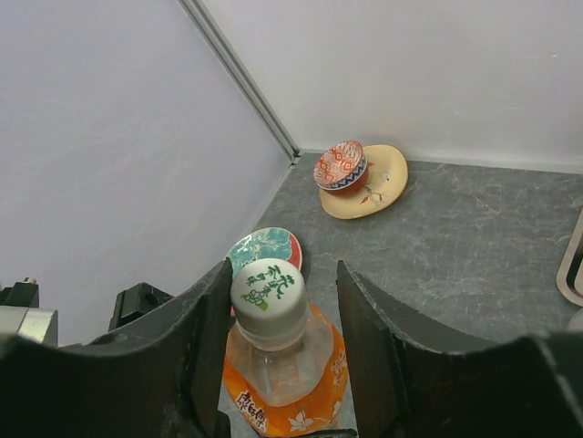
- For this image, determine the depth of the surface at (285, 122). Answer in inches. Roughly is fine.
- 37 in
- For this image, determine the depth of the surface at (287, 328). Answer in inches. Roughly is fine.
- 5 in
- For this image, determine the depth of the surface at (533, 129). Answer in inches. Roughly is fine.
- 23 in
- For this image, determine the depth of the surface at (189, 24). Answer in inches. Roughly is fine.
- 29 in
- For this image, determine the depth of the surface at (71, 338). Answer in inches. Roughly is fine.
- 27 in
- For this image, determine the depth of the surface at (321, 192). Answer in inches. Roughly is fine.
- 31 in
